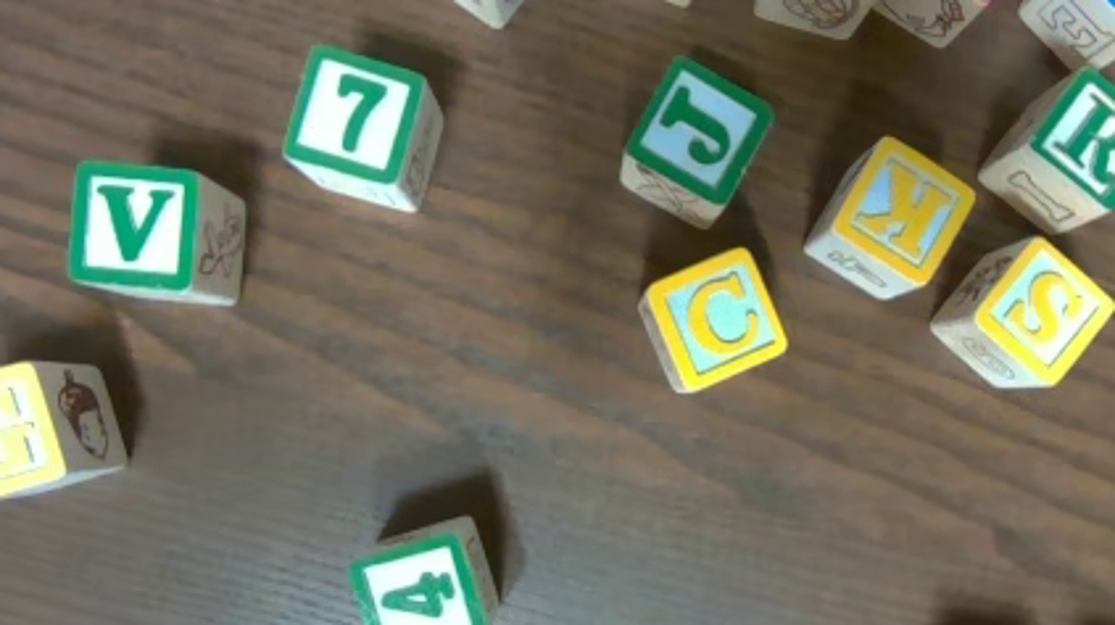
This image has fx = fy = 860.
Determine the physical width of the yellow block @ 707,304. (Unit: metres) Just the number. 0.031
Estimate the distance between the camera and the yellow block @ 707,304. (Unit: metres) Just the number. 0.223
